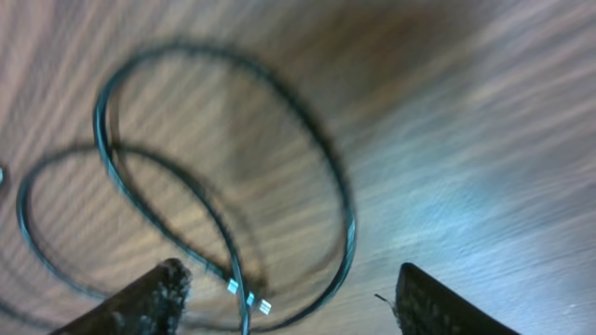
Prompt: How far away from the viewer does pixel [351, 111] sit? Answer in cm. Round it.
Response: That's 12 cm.

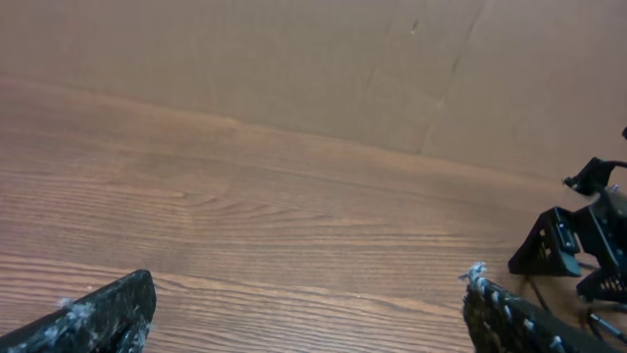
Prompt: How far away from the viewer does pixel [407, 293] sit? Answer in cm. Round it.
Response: That's 33 cm.

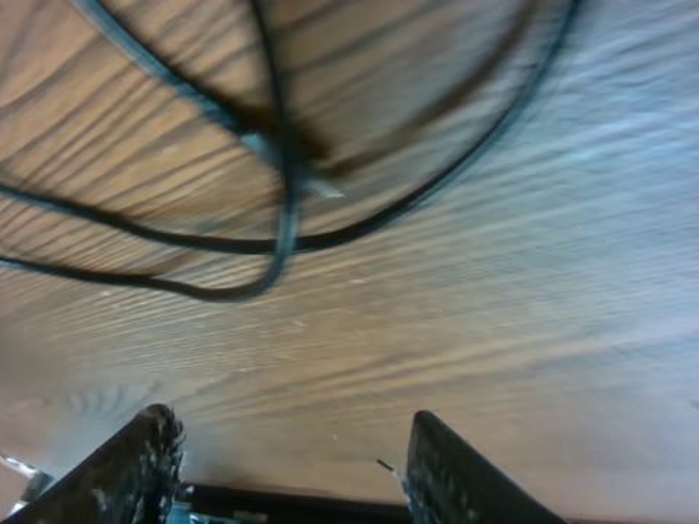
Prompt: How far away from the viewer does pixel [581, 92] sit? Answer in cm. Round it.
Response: That's 10 cm.

